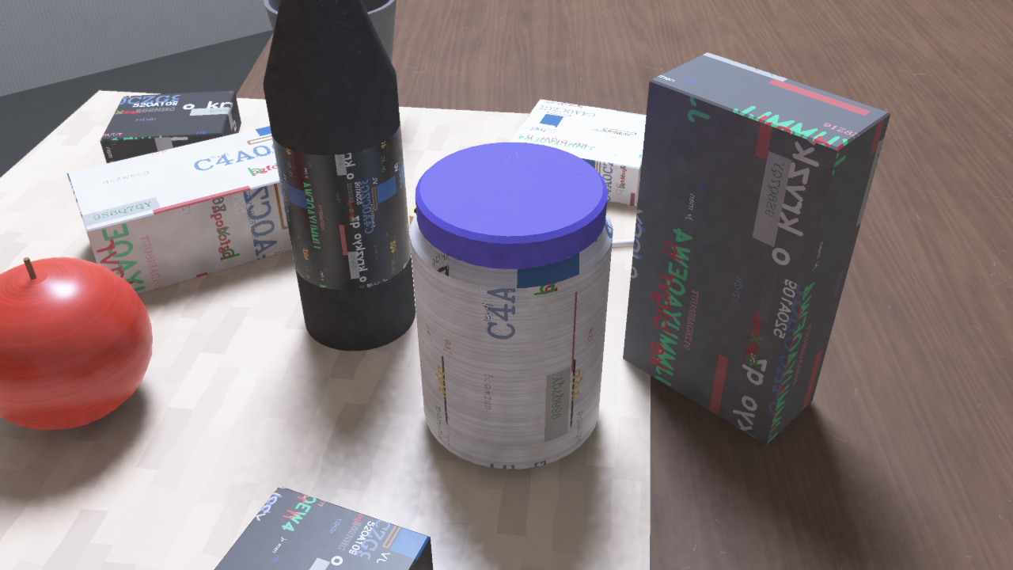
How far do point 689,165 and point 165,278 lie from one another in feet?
1.00

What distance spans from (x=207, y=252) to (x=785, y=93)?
32.7 centimetres

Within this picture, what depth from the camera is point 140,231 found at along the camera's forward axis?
493 mm

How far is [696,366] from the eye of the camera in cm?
43.0

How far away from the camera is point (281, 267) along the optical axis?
533 mm

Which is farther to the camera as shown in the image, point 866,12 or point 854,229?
point 866,12

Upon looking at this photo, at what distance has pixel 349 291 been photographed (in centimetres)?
45.0

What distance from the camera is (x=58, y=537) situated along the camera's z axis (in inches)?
14.96

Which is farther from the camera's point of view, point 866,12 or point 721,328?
point 866,12

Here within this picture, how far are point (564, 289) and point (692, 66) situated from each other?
0.12m

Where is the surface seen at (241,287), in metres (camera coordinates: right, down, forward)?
(-0.150, 0.002, 0.518)

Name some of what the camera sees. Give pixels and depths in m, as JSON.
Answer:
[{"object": "box", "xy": [745, 236], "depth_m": 0.375}]

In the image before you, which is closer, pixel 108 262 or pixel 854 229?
pixel 854 229

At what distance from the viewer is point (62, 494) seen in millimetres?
398

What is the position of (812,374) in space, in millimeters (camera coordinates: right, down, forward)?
(142, 41, 423)

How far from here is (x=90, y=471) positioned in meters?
0.41

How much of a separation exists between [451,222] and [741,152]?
11.8cm

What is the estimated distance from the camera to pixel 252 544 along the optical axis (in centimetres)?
34.1
